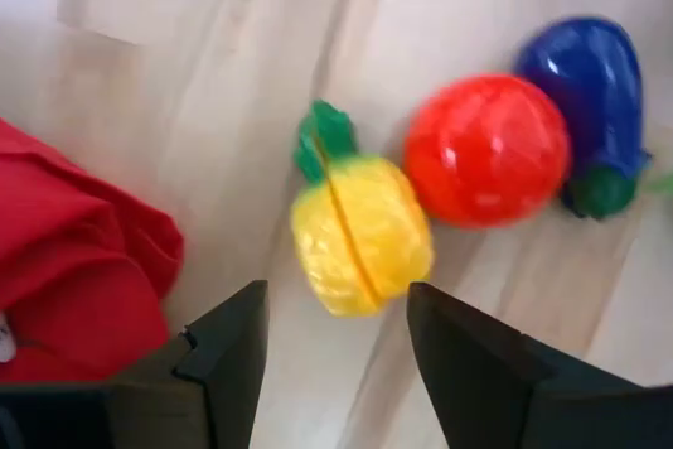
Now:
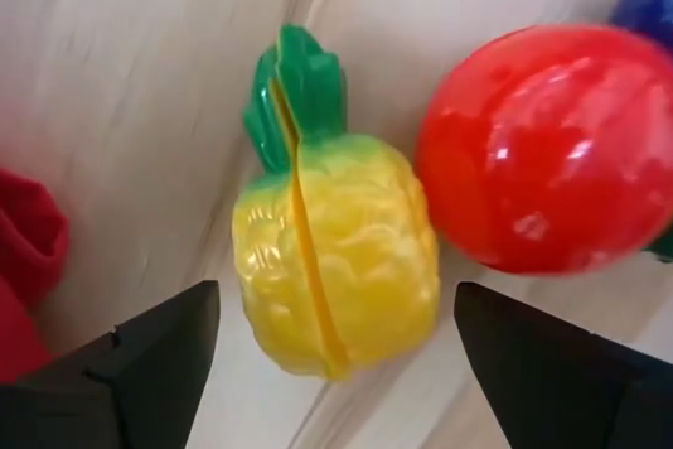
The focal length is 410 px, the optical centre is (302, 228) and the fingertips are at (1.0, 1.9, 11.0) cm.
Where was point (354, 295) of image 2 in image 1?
[380, 254]
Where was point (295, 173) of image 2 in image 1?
[329, 181]
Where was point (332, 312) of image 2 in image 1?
[366, 267]
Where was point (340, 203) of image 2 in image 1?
[361, 197]
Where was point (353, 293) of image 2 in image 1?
[379, 252]
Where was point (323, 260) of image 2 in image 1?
[355, 234]
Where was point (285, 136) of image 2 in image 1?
[320, 160]
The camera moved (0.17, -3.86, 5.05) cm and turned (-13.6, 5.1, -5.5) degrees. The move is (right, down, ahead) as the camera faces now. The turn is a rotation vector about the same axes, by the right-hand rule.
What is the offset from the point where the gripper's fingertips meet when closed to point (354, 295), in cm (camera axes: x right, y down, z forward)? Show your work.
In image 1: (380, 254)
Lens distortion: small
Corrected for the turn = (380, 254) rotated by (13.6, -5.1, 5.5) degrees = (345, 162)
Shift in y = 162 − 295 = -133 px
Pixels from centre = 162 − 228 = -66 px
Depth = (focal length × move down − pixels from centre × move ahead) ÷ shift = (410 × (-3.86) − (-66) × 5.05) ÷ (-133) = (-1582.6 − (-333.3)) ÷ (-133) = -1249.3 ÷ (-133) = 9.4 cm
Right of the camera = (x − centre x) × depth ÷ focal length = (354 − 302) × 9.4 ÷ 410 = 1.2 cm
Down from the camera = (y − centre y) × depth ÷ focal length = (295 − 228) × 9.4 ÷ 410 = 1.5 cm
From the fingertips = (right, down, depth) − fingertips = (1.2, 1.5, 9.4) − (1.0, 1.9, 11.0) = (0.2, -0.4, -1.6) cm
Would closing now pinch that exact spot? yes
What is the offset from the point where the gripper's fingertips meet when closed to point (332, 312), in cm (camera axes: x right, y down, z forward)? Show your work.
In image 1: (366, 267)
Lens distortion: small
Corrected for the turn = (366, 267) rotated by (13.6, -5.1, 5.5) degrees = (330, 174)
Shift in y = 174 − 312 = -138 px
Pixels from centre = 174 − 228 = -54 px
Depth = (focal length × move down − pixels from centre × move ahead) ÷ shift = (410 × (-3.86) − (-54) × 5.05) ÷ (-138) = (-1582.6 − (-272.7)) ÷ (-138) = -1309.9 ÷ (-138) = 9.5 cm
Right of the camera = (x − centre x) × depth ÷ focal length = (332 − 302) × 9.5 ÷ 410 = 0.7 cm
Down from the camera = (y − centre y) × depth ÷ focal length = (312 − 228) × 9.5 ÷ 410 = 1.9 cm
From the fingertips = (right, down, depth) − fingertips = (0.7, 1.9, 9.5) − (1.0, 1.9, 11.0) = (-0.3, 0.0, -1.5) cm
Would closing now pinch that exact spot? yes
